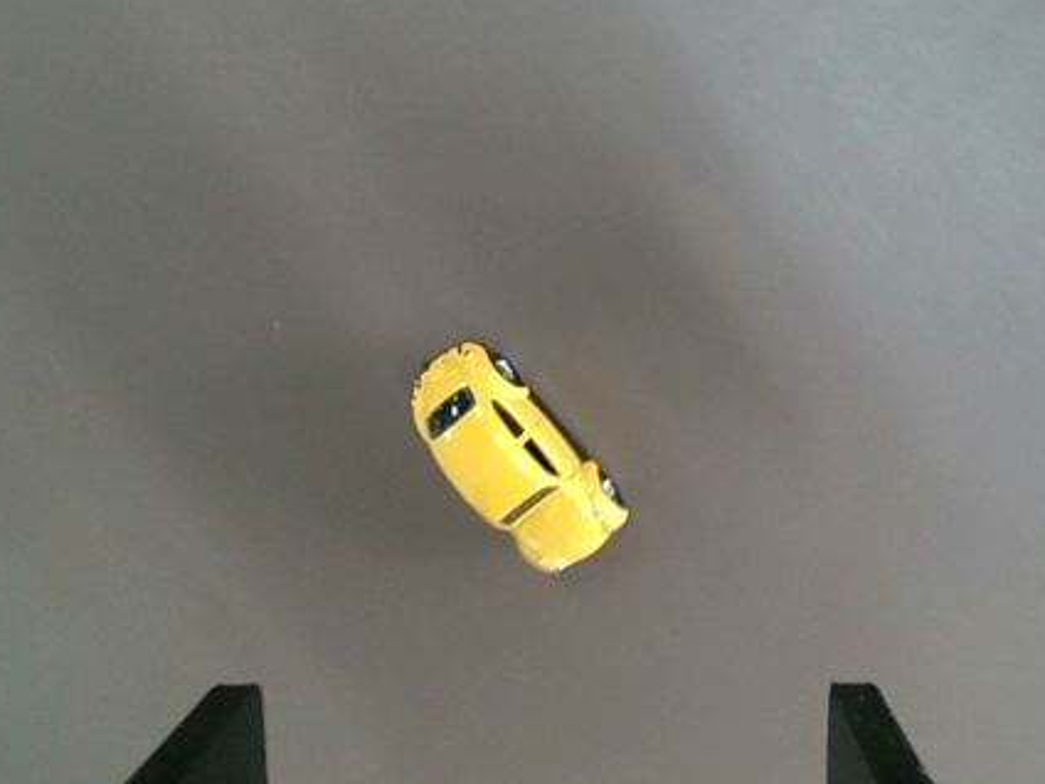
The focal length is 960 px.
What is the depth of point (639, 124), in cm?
38.2
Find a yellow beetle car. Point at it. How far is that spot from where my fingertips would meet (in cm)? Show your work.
Where the fingertips would meet: pixel (549, 702), depth ~ 16.4 cm
Yellow beetle car: pixel (499, 447), depth ~ 38.4 cm
Ahead = object depth - fingertip depth = 38.4 - 16.4 = 22.0 cm
Right of the fingertips ~ -3.4 cm
Down from the fingertips ~ -2.0 cm
Distance = sqrt(ahead**2 + right**2 + down**2) = sqrt(22.0**2 + (-3.4)**2 + (-2.0)**2) = 22.4 cm
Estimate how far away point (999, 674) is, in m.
0.412
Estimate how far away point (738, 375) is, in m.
0.400
